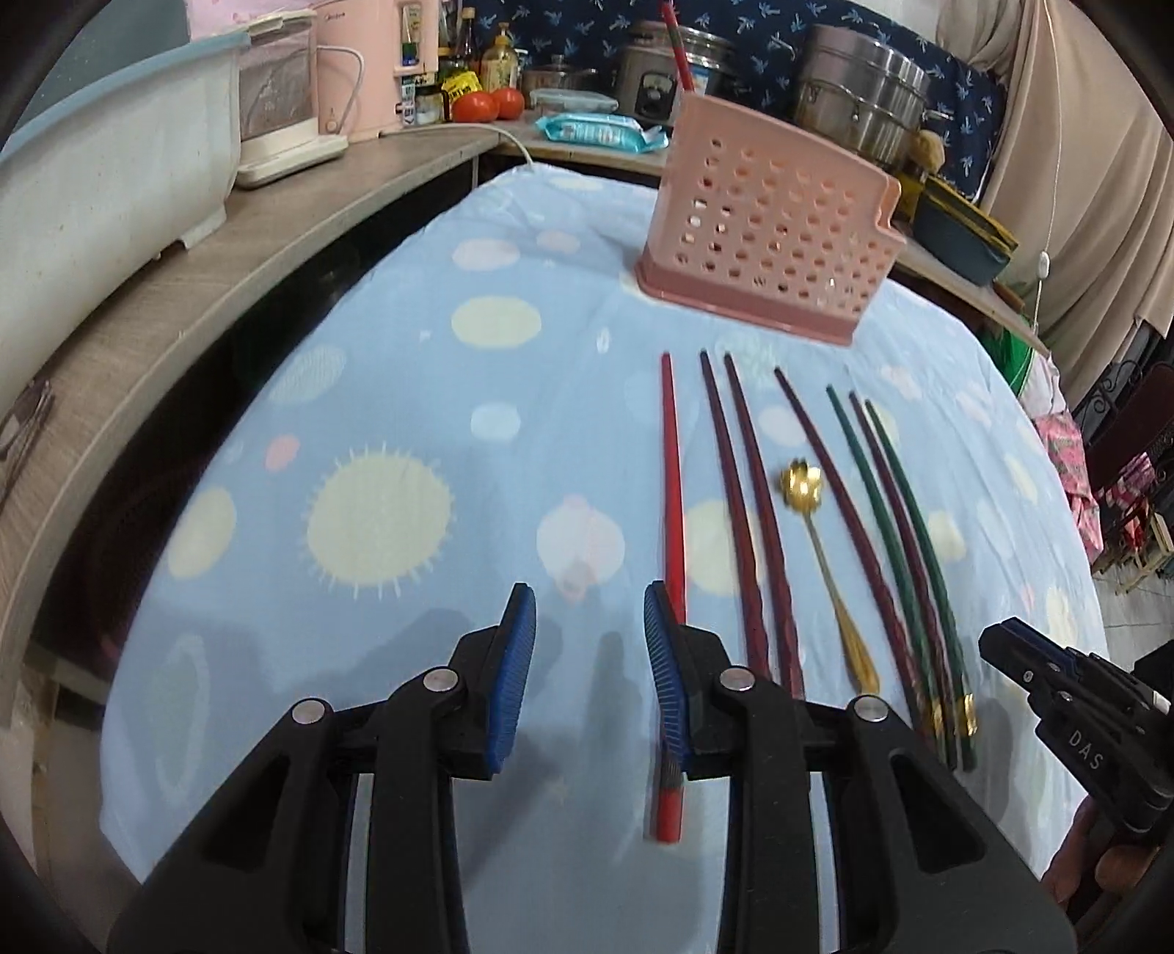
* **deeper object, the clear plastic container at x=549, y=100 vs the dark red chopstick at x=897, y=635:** The clear plastic container
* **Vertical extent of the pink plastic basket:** 0.137 meters
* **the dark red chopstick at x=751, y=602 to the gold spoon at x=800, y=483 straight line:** 0.068 meters
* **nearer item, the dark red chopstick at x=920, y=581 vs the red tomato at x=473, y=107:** The dark red chopstick
